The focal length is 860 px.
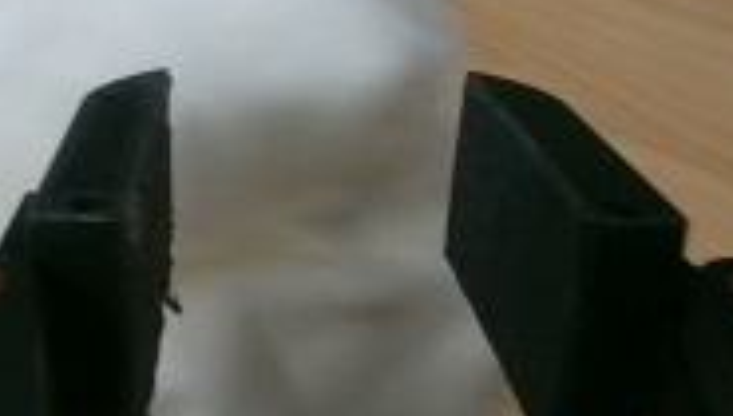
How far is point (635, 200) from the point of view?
7.9 centimetres

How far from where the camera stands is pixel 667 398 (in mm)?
78

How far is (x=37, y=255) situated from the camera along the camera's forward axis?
0.227 ft

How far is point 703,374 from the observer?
70 mm

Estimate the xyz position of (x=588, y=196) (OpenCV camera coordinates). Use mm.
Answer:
(19, -1, 79)

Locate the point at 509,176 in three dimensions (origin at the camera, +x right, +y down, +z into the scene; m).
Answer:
(0.014, -0.003, 0.090)

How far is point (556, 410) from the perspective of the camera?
82mm

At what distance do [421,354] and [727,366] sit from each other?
0.127m

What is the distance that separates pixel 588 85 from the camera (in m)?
0.271

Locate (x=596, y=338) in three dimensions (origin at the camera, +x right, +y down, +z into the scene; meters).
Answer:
(0.019, 0.011, 0.079)

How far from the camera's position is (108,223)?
0.070 m

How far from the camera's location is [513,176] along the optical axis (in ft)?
0.295

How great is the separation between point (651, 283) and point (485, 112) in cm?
2.7

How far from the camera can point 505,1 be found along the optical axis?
0.292 meters

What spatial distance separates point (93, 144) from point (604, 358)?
50 millimetres
